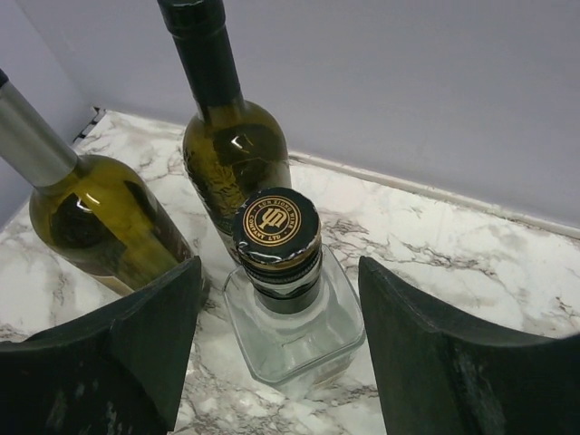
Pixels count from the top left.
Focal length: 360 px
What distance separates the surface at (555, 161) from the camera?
35.7 cm from the camera.
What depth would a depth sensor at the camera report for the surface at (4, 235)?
I'd say 44.9 cm.
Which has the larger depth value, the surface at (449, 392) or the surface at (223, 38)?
The surface at (223, 38) is the more distant one.
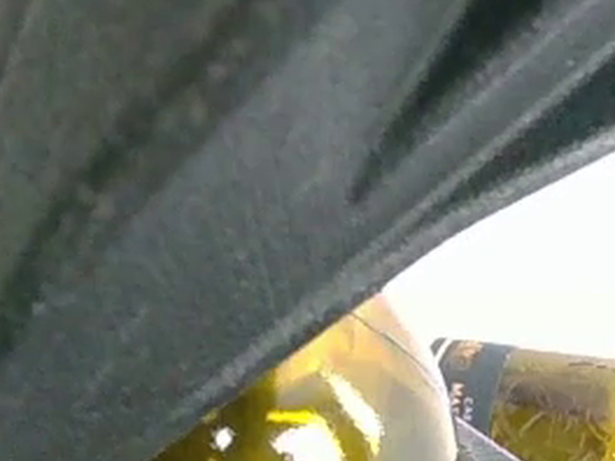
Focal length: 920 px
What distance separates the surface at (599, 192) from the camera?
57.9 cm from the camera.
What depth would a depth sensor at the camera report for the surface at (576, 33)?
I'd say 4.7 cm.
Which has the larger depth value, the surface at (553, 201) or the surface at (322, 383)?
The surface at (553, 201) is the more distant one.
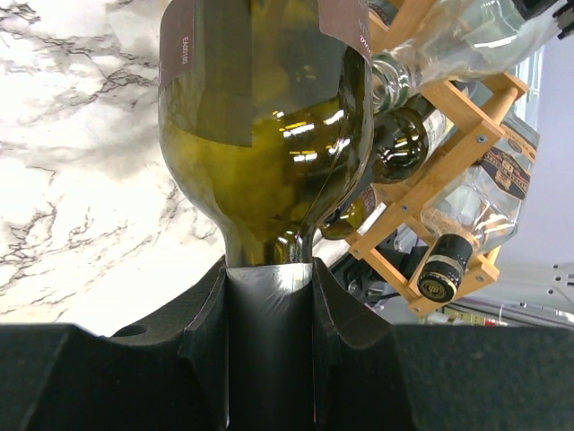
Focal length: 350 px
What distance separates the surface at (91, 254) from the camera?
28.4 cm from the camera.
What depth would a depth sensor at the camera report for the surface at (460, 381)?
I'd say 3.1 cm.
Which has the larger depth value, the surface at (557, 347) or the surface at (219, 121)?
The surface at (219, 121) is the more distant one.
